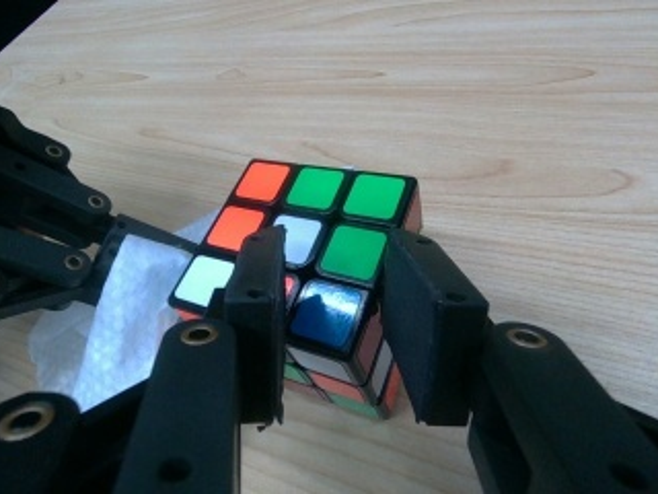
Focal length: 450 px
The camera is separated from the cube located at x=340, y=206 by 4 in.
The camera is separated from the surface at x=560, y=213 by 7 in.
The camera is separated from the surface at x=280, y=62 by 11 in.
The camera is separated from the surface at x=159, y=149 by 10 in.
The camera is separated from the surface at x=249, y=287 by 3 in.
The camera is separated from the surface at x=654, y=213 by 7 in.
